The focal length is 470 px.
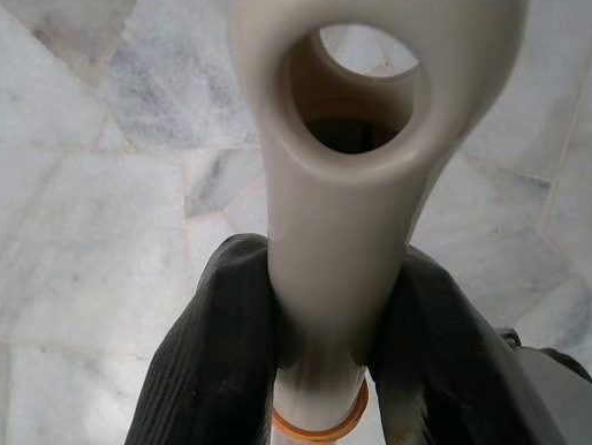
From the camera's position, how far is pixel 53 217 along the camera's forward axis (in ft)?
2.395

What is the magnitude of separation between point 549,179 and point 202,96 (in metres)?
0.500

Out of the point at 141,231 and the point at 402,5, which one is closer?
the point at 402,5

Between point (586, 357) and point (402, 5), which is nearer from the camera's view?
point (402, 5)

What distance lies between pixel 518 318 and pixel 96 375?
0.629m

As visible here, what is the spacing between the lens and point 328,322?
0.245 ft

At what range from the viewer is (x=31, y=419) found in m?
0.745

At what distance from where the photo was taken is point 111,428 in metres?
0.723

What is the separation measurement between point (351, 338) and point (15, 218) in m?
0.806

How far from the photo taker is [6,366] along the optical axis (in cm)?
75.0

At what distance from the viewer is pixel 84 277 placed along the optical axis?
0.724 meters

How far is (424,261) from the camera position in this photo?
0.078 metres

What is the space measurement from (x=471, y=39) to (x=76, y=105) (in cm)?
76.5

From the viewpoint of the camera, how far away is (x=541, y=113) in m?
0.637

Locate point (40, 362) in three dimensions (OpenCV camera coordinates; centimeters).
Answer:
(-40.7, 22.3, 73.9)

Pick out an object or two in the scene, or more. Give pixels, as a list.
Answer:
- beige handle (347, 166)

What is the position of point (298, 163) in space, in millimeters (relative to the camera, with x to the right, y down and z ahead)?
(0, -7, 58)
